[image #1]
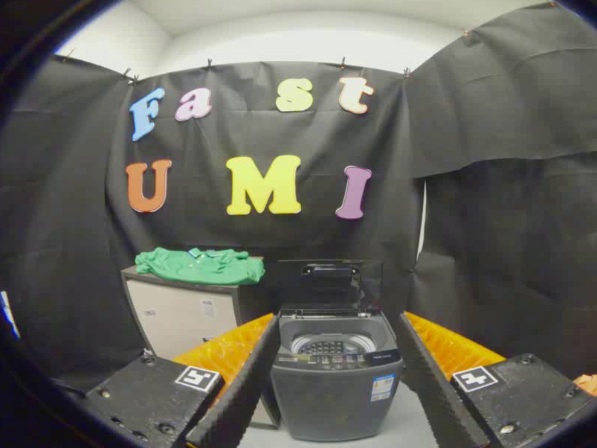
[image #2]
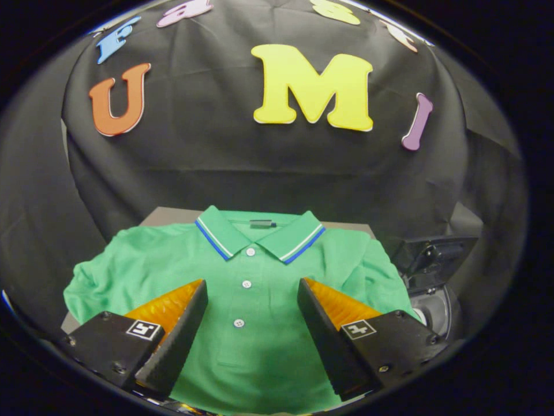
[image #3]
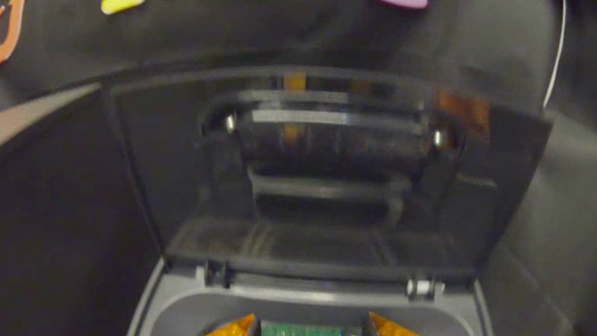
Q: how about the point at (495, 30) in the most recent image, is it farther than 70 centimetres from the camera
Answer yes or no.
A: No
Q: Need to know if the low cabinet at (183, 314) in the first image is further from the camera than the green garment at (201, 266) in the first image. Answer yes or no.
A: No
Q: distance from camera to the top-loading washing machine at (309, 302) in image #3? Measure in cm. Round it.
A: The camera is separated from the top-loading washing machine at (309, 302) in image #3 by 26 centimetres.
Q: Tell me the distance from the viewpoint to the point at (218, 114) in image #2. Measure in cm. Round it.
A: The picture puts the point at (218, 114) in image #2 at a depth of 44 centimetres.
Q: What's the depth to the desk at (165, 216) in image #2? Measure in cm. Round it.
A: The desk at (165, 216) in image #2 appears at a camera distance of 26 centimetres.
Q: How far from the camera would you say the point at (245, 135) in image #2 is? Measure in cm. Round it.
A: Measured from the camera, the point at (245, 135) in image #2 is 49 centimetres away.
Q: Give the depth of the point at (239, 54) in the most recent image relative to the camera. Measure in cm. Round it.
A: The distance between the camera and the point at (239, 54) in the most recent image comes out to 54 centimetres.
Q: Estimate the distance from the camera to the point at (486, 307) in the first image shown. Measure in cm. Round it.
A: The camera is separated from the point at (486, 307) in the first image shown by 61 centimetres.
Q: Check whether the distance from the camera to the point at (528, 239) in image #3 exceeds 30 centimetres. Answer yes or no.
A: Yes
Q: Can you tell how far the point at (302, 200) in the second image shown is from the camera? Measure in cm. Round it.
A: The point at (302, 200) in the second image shown is at a depth of 65 centimetres.
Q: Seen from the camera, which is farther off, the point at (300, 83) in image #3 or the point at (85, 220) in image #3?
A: Between the point at (300, 83) in image #3 and the point at (85, 220) in image #3, the one lying at greater depth is the point at (85, 220) in image #3.
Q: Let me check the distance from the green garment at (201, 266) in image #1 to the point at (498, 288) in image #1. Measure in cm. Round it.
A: A straight line from the green garment at (201, 266) in image #1 to the point at (498, 288) in image #1 would be 97 centimetres long.
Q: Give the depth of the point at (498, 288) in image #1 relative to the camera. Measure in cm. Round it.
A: From where the picture was taken, the point at (498, 288) in image #1 is about 57 centimetres away.
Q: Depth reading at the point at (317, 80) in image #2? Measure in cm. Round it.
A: The point at (317, 80) in image #2 lies at roughly 38 centimetres from the camera.
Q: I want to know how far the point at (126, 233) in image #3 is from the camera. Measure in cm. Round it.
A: Seen from the camera, the point at (126, 233) in image #3 lies at a depth of 32 centimetres.
